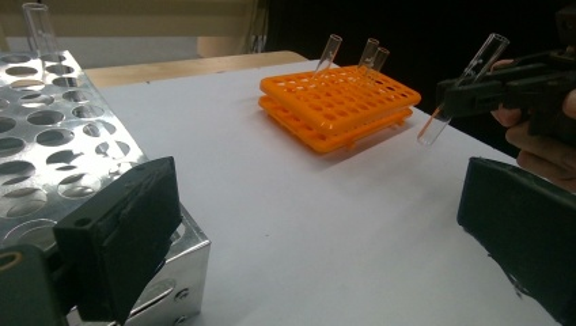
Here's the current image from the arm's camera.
Operator: How much distance separates the camera from the orange rack at pixel [340, 107]? In centimetres, please.
Robot: 36.0 centimetres
Operator: Estimate how far from the lens the bench at pixel [285, 224] is. In centimetres, please.
Robot: 26.1 centimetres
Operator: Depth of the steel rack at pixel [48, 136] from the viewer? In centimetres, please.
Robot: 17.4 centimetres
Operator: Answer this for the image: point [372, 238] closer to the camera than point [321, 135]? Write 1 for yes and 0 for no.
Robot: 1
Operator: Depth to point [353, 30], please. In centimetres, please.
Robot: 126.8 centimetres
